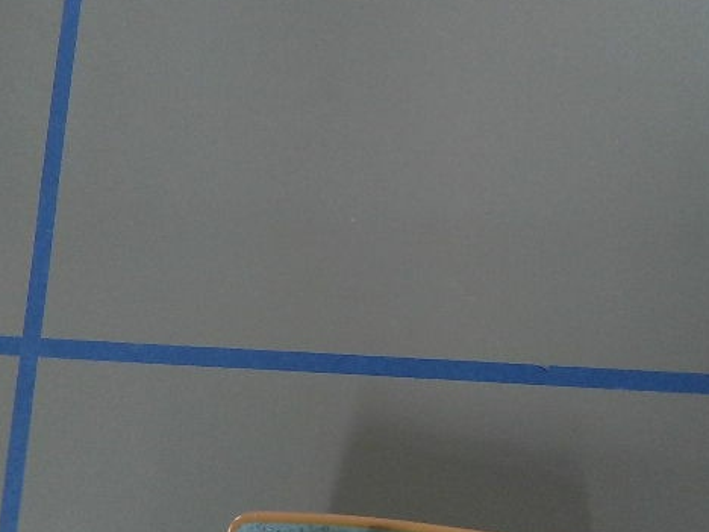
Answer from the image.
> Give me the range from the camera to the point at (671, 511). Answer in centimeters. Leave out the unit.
35.0
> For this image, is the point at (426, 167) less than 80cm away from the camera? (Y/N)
Y
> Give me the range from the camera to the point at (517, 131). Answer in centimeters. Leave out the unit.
37.4
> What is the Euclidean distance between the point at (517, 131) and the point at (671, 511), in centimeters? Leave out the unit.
20.7
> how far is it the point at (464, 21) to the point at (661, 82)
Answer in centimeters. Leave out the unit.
11.1
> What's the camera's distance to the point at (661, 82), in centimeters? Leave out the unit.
37.1
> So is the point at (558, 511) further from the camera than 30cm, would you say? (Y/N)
Y
